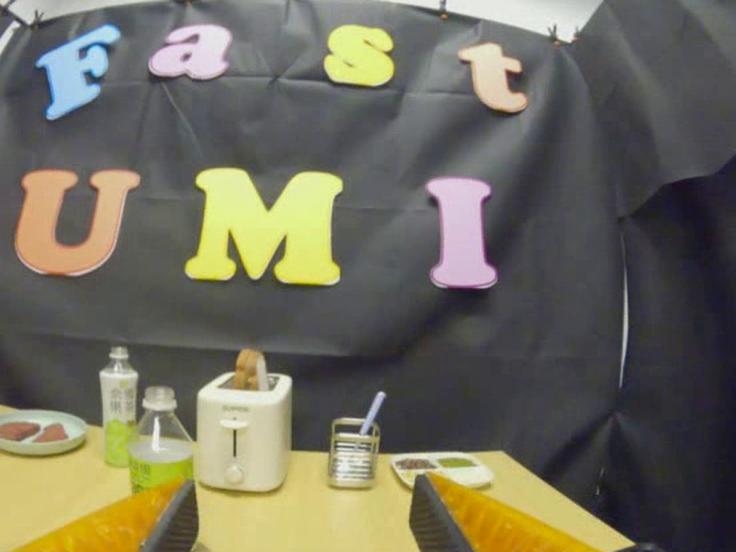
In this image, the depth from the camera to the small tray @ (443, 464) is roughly 64 cm.
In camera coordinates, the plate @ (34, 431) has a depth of 53 cm.
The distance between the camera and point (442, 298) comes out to 90 cm.
